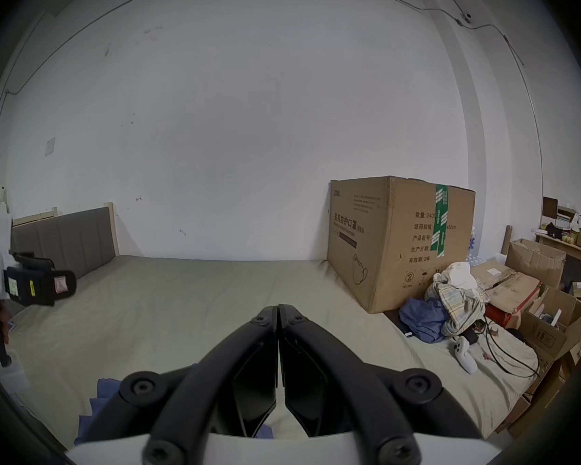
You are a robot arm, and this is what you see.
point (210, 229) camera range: 1126 millimeters.
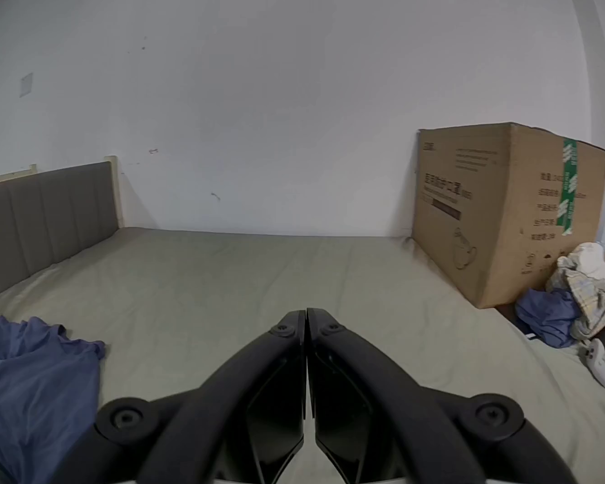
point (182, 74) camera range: 943 millimeters.
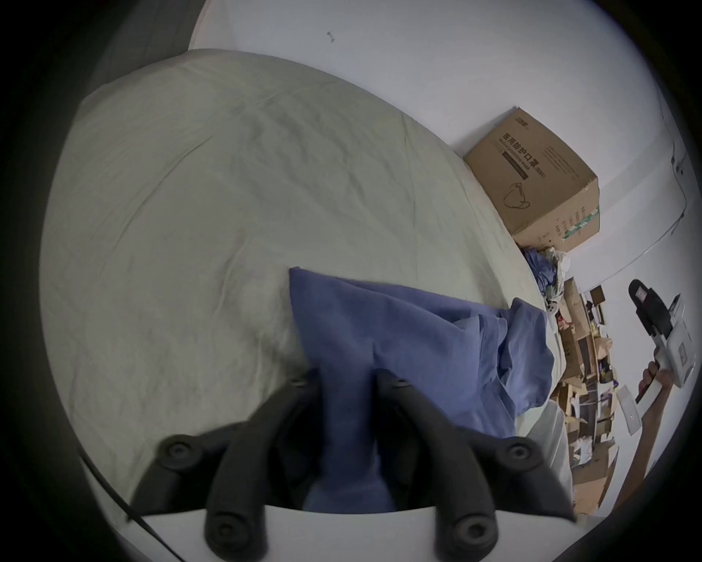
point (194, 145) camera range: 131 millimeters.
